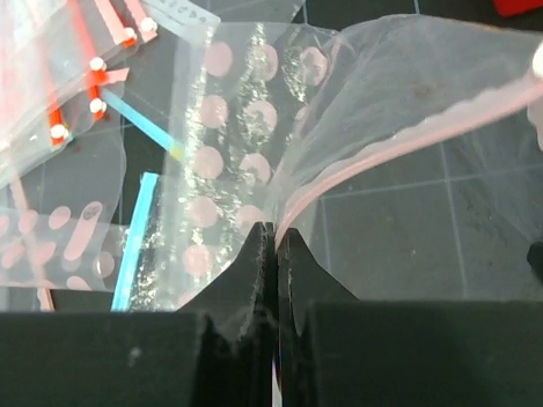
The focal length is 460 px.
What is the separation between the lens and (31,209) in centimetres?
49.4

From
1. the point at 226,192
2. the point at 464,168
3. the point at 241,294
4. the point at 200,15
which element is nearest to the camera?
the point at 241,294

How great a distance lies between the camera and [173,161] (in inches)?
17.56

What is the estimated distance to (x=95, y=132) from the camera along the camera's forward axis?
486 millimetres

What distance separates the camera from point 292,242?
4.92 inches

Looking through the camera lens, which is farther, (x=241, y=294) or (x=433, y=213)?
(x=433, y=213)

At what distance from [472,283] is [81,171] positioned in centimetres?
39.1

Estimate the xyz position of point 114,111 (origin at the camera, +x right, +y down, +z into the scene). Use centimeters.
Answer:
(-16.6, -9.8, 48.2)

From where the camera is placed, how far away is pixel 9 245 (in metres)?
0.481

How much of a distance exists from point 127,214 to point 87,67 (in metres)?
0.175

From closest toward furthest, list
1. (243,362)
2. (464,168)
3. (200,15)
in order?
(243,362)
(464,168)
(200,15)

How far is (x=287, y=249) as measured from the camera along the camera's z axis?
4.70 inches

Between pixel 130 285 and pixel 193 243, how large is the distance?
7.6 centimetres

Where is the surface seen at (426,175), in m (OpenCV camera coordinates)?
(0.127, -0.023, 0.367)

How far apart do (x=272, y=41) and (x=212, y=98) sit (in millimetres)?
82

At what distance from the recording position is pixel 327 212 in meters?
0.389

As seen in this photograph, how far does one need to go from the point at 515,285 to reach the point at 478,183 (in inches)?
3.18

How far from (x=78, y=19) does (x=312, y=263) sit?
52.0cm

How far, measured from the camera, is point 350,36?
0.415 m

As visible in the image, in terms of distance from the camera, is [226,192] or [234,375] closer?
[234,375]

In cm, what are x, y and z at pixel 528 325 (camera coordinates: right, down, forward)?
(1.9, 0.9, 3.3)

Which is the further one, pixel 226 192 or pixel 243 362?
pixel 226 192

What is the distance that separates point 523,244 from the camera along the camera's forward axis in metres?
0.334
